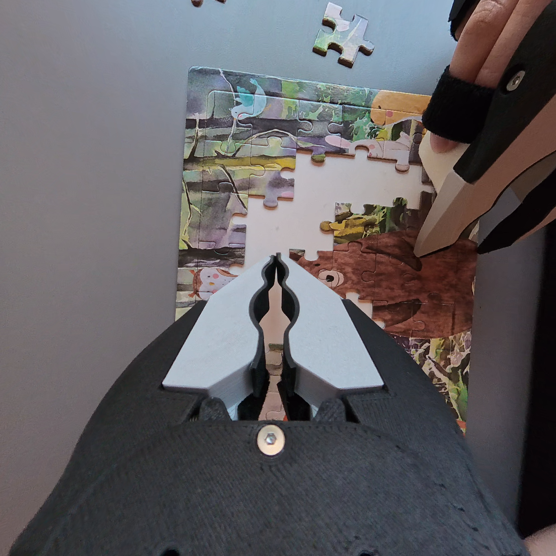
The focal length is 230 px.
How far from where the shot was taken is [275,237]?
0.539 feet

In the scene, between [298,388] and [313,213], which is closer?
[298,388]

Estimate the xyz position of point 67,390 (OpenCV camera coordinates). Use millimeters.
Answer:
(-137, 73, 152)

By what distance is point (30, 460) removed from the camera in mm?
151

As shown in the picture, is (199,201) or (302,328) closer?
(302,328)

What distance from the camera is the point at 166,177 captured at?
0.156 m

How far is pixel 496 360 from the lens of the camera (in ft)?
0.585

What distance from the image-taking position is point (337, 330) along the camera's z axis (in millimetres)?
82

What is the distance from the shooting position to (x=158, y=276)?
0.513 feet

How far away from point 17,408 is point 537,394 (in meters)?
0.365

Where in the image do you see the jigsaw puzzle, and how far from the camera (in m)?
(270, 144), 0.162 m

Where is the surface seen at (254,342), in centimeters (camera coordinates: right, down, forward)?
(-0.8, 2.1, 7.7)

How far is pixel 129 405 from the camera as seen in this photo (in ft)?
0.198

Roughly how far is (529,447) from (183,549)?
0.265m

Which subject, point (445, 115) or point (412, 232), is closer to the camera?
point (445, 115)

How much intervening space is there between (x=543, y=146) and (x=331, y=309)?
0.113 m

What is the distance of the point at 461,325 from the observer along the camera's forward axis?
0.576 ft

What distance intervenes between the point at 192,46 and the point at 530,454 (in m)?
0.383

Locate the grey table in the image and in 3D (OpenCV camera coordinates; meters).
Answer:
[90,180], at (-0.122, -0.063, 0.152)
